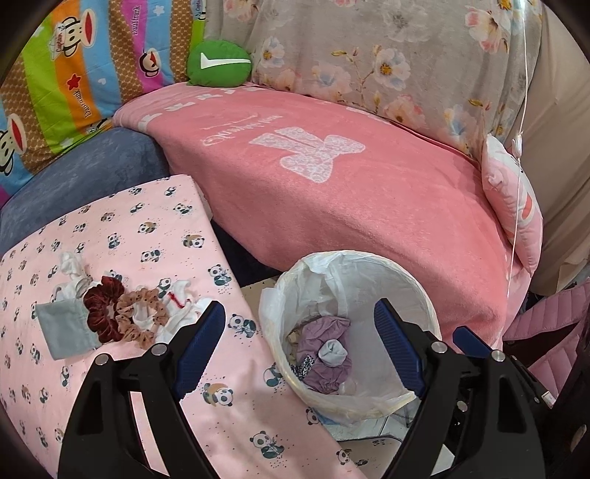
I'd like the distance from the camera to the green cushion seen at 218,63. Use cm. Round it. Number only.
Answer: 82
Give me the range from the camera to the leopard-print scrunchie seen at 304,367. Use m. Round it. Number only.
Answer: 0.41
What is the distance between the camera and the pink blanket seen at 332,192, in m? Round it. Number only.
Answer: 0.40
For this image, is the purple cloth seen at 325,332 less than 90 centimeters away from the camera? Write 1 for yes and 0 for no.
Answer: 1
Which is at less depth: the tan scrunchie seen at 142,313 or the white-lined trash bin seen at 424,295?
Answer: tan scrunchie
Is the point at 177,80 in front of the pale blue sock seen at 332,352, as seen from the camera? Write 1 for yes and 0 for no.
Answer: 0
